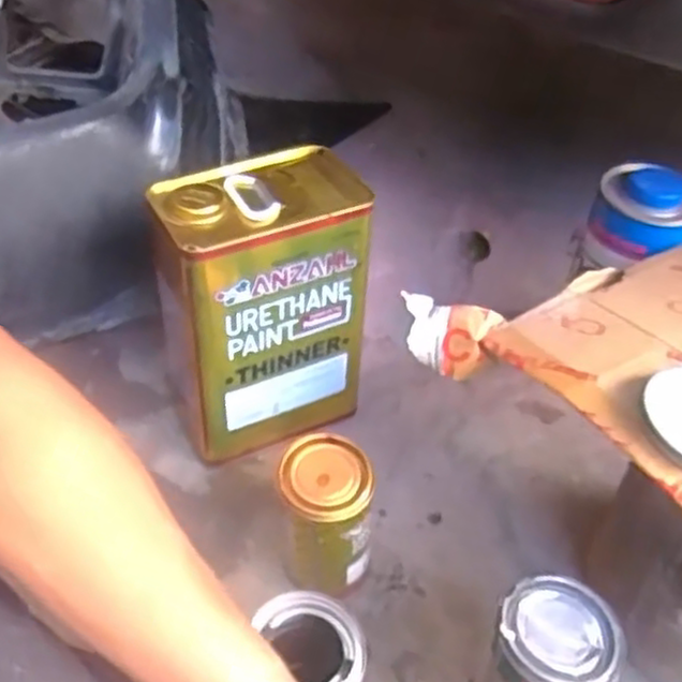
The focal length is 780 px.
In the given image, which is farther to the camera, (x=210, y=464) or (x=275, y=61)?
(x=275, y=61)

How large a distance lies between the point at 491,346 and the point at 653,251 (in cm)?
18.5

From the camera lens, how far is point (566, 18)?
1.858 ft

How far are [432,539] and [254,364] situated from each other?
0.699 ft

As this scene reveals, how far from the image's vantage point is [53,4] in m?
1.430

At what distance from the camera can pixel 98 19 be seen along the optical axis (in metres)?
1.414

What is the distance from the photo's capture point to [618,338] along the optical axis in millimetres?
564

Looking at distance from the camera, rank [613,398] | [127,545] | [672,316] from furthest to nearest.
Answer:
[672,316]
[613,398]
[127,545]

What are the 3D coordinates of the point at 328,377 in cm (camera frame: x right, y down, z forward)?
(-1.3, 3.3, 71.1)

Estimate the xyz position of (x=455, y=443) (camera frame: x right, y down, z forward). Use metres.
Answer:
(0.104, 0.094, 0.750)

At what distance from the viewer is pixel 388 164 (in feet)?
3.451

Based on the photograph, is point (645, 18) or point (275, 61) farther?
point (275, 61)

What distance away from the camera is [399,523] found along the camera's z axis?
27.44 inches

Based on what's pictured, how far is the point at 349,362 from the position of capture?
728 millimetres

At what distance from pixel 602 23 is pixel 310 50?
0.829m

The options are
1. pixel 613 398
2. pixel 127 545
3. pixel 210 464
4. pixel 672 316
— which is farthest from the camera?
pixel 210 464

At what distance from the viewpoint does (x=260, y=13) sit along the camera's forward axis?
1376mm

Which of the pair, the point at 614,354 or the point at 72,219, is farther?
the point at 72,219

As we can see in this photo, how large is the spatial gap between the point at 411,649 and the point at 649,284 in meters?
0.327

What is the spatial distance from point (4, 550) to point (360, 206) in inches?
14.25

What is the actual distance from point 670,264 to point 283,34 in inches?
36.51

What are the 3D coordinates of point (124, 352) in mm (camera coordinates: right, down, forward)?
(-221, 11, 779)

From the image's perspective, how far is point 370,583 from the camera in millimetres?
654
